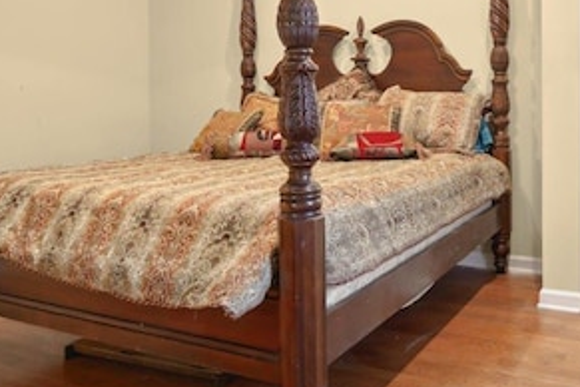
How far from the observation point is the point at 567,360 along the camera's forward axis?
231 centimetres

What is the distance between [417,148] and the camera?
3.07 meters

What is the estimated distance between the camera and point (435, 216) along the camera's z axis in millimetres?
2488

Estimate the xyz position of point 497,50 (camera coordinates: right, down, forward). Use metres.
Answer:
(1.20, -0.82, 3.22)

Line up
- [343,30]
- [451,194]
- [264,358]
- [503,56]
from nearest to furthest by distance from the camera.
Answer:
[264,358]
[451,194]
[503,56]
[343,30]

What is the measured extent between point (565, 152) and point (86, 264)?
210cm

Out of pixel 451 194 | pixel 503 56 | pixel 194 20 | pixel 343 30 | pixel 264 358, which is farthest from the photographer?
pixel 194 20

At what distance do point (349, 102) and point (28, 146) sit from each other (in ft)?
7.17

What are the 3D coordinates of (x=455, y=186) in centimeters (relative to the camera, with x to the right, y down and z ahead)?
(78, -3, 273)

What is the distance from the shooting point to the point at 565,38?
2.62 meters

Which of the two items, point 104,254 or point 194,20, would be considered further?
point 194,20

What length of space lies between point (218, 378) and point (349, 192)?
891mm

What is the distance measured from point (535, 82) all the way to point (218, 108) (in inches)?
94.6

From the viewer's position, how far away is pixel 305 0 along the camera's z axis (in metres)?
1.66

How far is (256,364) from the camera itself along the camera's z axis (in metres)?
1.84

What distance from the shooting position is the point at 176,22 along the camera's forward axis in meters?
4.77

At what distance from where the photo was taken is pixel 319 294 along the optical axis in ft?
5.66

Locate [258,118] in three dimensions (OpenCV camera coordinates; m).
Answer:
(-0.17, -0.46, 3.60)

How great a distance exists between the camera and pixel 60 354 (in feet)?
9.41

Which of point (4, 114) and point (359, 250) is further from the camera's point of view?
point (4, 114)

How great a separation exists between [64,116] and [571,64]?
134 inches

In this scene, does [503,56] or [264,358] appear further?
[503,56]

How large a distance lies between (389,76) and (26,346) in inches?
92.8
